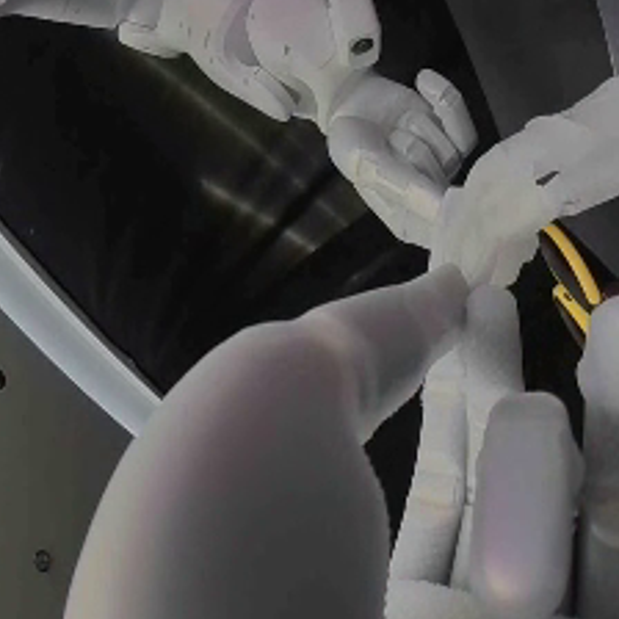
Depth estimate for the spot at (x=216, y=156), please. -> 104.8 centimetres.
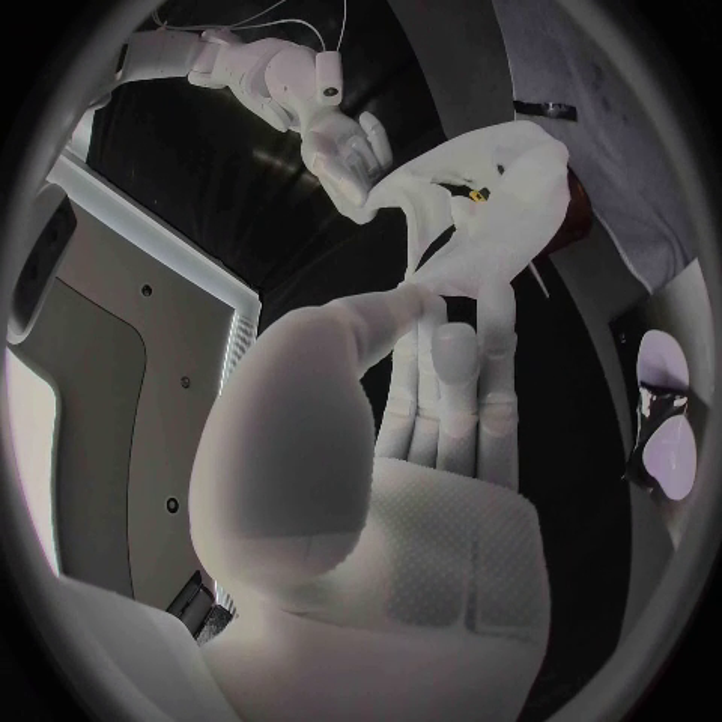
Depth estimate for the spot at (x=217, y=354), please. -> 110.0 centimetres.
